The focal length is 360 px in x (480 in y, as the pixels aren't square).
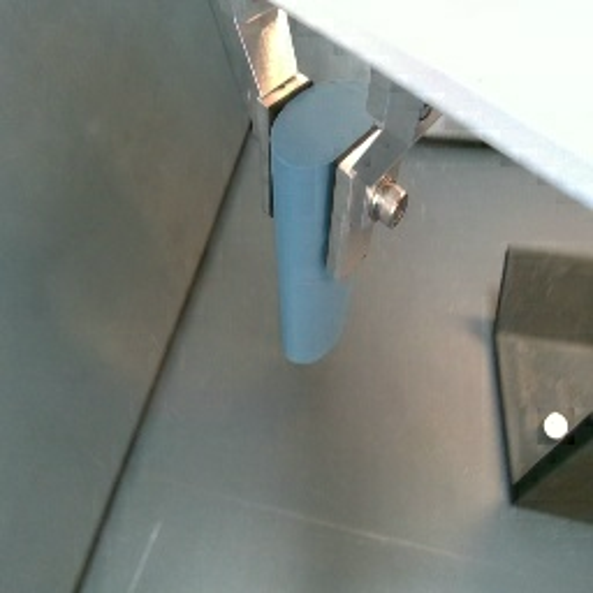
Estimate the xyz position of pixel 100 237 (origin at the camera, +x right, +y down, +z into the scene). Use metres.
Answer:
(-0.115, -0.028, 0.221)

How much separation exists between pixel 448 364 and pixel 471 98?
180 mm

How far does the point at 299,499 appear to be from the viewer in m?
0.195

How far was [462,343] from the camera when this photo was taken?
231 millimetres

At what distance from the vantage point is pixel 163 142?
27.0cm

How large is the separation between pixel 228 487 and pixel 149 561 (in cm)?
4.7

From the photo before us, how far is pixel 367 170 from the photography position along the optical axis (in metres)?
0.109

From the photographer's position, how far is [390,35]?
2.85 inches

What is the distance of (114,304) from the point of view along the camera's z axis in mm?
218

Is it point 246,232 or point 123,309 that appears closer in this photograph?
point 123,309

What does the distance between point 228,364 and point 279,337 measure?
0.118ft

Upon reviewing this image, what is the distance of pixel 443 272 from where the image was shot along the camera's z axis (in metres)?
0.259

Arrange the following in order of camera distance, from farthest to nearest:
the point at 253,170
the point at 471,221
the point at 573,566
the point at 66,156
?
1. the point at 253,170
2. the point at 471,221
3. the point at 66,156
4. the point at 573,566

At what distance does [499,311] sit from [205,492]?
193 millimetres

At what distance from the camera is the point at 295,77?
13.7 centimetres

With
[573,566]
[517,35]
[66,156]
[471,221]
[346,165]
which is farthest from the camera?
[471,221]

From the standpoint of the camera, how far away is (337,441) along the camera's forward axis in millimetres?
208

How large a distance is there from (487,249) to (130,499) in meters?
0.267

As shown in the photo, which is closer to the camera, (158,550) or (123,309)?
(158,550)

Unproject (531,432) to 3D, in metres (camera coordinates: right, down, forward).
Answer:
(0.132, 0.054, 0.196)

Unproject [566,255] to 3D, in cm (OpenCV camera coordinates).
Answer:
(16.3, -1.9, 21.1)

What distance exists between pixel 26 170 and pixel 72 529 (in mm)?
146
